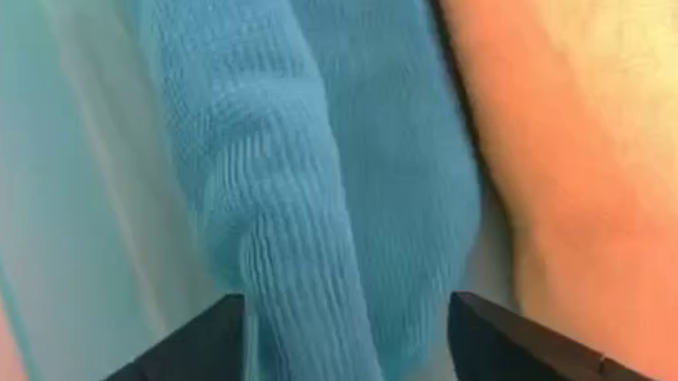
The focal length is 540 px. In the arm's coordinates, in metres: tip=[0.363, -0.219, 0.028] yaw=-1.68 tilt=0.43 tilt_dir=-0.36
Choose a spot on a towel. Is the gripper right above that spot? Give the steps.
Towel: at (280, 19)
Going straight down, the gripper lands at: (347, 310)
Error right in the picture ~ -0.013 m
Error up in the picture ~ 0.064 m
Picture right, in the arm's axes = (cos(yaw), sin(yaw)) = (cos(-1.68), sin(-1.68)) = (-0.109, -0.994)
Picture up, in the arm's axes = (-sin(yaw), cos(yaw)) = (0.994, -0.109)
Move = error right * picture right + error up * picture up = -0.013 * (-0.109, -0.994) + 0.064 * (0.994, -0.109) = (0.065, 0.006) m
Goal = tip + move = (0.363, -0.219) + (0.065, 0.006) = (0.428, -0.213) m
Distance to move = sqrt(0.065**2 + 0.006**2) = 0.065 m
Lined up (within 0.02 m)? 0.065 >= 0.02, so no
